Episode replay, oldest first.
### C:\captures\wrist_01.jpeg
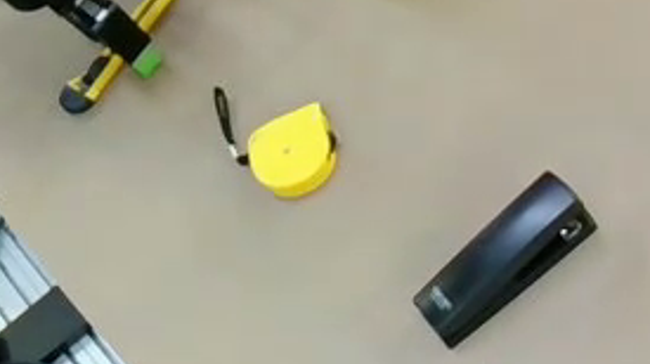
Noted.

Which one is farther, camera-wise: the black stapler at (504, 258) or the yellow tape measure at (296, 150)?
The yellow tape measure
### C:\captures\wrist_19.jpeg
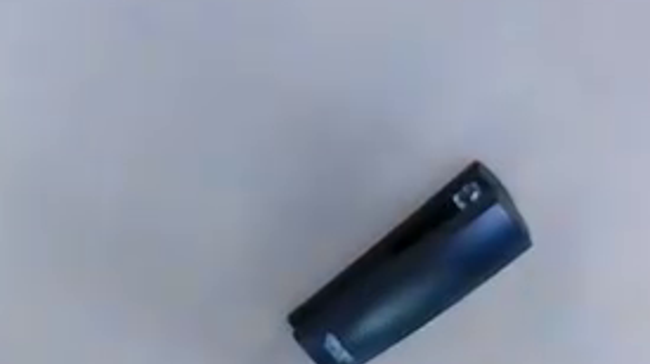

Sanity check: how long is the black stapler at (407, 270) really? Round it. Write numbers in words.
Eleven centimetres
